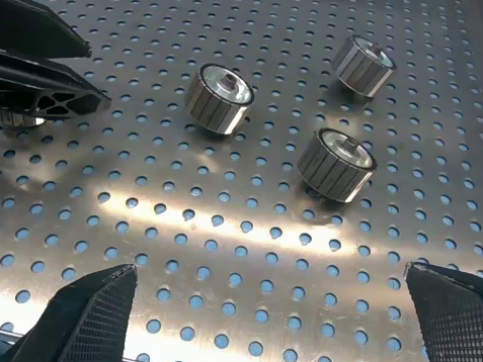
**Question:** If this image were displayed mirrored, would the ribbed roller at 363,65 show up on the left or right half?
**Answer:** left

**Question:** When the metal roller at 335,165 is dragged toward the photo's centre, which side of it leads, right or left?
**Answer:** left

